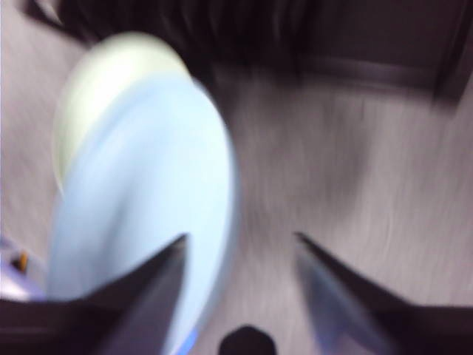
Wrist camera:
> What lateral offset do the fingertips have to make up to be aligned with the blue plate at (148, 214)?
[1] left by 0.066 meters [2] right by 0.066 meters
[1]
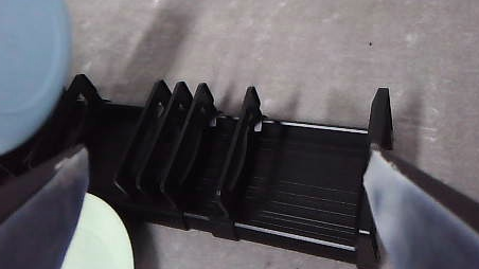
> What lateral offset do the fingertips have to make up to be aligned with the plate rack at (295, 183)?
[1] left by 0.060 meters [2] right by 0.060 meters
[2]
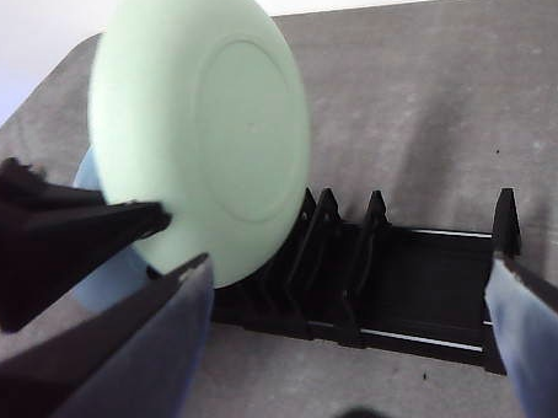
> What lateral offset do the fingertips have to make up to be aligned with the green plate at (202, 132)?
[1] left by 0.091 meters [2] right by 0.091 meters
[1]
